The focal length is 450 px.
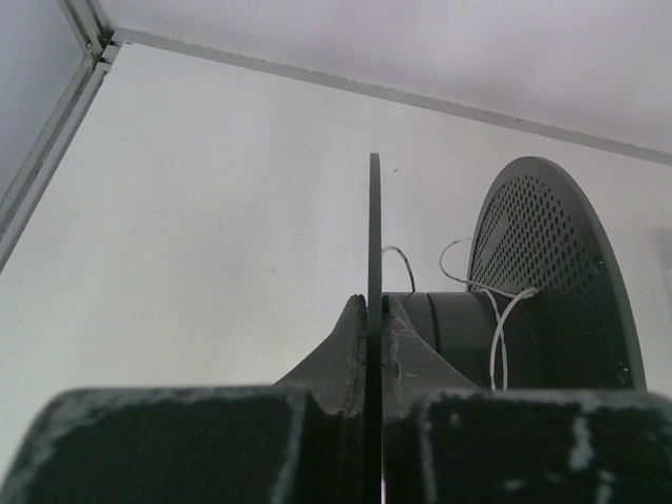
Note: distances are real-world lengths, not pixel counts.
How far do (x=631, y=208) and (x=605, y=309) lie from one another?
20.44 inches

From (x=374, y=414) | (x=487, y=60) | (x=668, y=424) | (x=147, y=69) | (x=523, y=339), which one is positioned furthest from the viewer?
(x=147, y=69)

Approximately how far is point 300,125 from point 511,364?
0.44 m

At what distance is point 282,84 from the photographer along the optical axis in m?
0.56

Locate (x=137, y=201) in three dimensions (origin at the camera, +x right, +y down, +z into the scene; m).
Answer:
(-0.203, -0.052, 0.485)

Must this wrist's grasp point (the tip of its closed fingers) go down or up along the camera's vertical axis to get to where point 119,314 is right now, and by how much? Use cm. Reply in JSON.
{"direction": "down", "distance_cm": 4.0}

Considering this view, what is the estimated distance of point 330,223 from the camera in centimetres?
49.1

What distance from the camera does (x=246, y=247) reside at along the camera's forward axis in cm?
47.3

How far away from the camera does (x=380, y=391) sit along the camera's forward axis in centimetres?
8.0

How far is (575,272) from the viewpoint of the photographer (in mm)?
132

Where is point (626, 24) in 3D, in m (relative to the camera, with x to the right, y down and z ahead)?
(0.305, -0.239, 0.442)

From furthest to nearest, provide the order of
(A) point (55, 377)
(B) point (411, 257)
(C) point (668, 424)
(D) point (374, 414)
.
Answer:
(B) point (411, 257)
(A) point (55, 377)
(D) point (374, 414)
(C) point (668, 424)

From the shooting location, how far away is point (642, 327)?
469mm

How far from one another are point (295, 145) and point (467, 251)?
0.23m

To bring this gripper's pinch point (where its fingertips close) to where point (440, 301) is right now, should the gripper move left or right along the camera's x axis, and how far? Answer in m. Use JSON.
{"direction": "right", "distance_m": 0.029}

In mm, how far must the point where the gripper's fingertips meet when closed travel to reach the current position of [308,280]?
317

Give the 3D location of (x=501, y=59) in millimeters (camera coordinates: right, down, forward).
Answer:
(196, -228, 515)

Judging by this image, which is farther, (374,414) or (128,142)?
(128,142)

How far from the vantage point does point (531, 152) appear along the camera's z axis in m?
0.55

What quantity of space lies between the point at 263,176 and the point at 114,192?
0.15 meters

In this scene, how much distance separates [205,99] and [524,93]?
393mm

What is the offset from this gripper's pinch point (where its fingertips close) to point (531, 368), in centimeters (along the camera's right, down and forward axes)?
(5.7, 2.4, 0.7)

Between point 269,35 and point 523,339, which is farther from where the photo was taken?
point 269,35

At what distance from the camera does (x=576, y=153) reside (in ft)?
1.84

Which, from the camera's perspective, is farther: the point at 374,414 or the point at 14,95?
the point at 14,95

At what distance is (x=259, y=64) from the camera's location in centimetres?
58.0

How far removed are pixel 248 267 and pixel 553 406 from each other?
44.5cm
